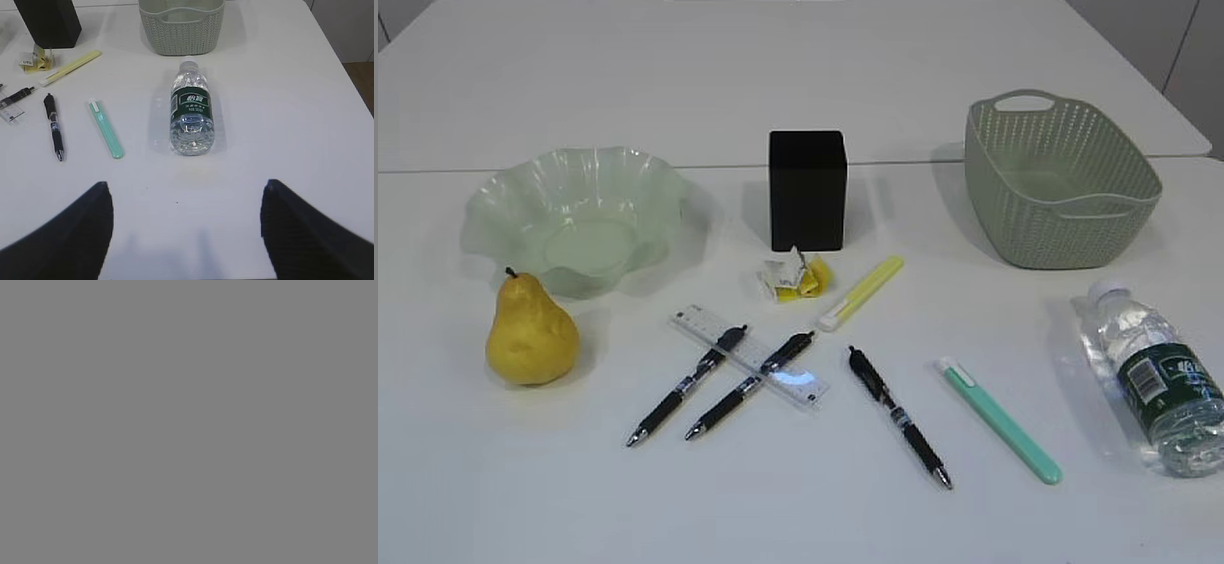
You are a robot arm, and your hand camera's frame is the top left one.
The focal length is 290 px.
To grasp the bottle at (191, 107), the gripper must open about six centimetres.
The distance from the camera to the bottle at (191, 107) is thirty-eight centimetres.
